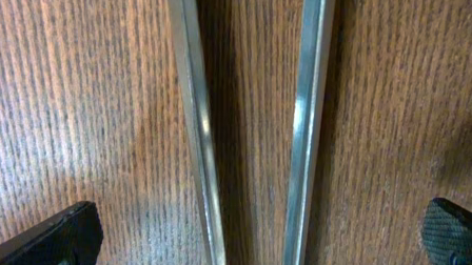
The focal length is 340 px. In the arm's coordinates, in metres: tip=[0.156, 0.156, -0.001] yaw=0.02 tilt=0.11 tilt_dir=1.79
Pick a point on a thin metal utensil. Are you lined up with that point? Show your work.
Thin metal utensil: pixel (301, 187)
Spot straight below the gripper: (262, 191)
Error right in the image: about 0.012 m
Error up in the image: about 0.004 m
Image right, in the arm's axes = (cos(yaw), sin(yaw)) = (cos(0.02), sin(0.02)) = (1.000, 0.020)
Image up, in the arm's axes = (-sin(yaw), cos(yaw)) = (-0.020, 1.000)
Move = error right * image right + error up * image up = 0.012 * (1.000, 0.020) + 0.004 * (-0.020, 1.000) = (0.012, 0.004) m
Target = tip + move = (0.156, 0.156) + (0.012, 0.004) = (0.168, 0.160) m
Distance to move = sqrt(0.012^2 + 0.004^2) = 0.013 m
Lined up (within 0.02 m)? 0.013 < 0.02, so yes
